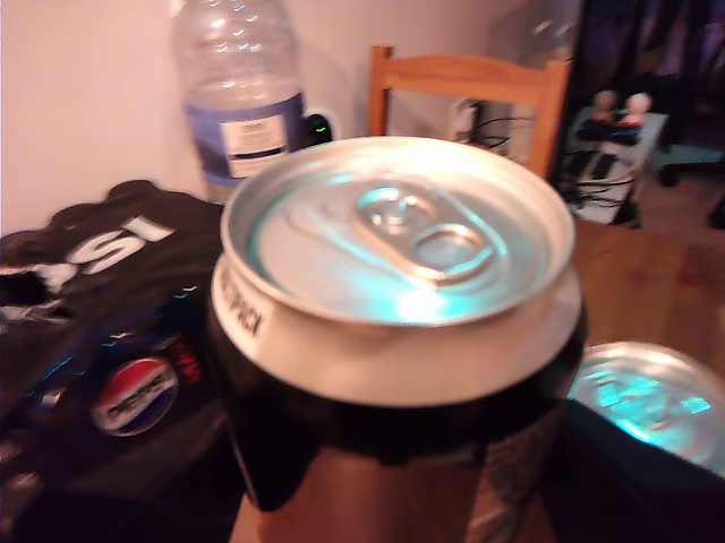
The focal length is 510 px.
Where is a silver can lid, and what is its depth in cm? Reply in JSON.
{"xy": [370, 231], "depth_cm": 7.5}
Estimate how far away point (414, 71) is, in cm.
84.5
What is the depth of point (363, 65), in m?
0.981
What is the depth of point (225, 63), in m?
0.589
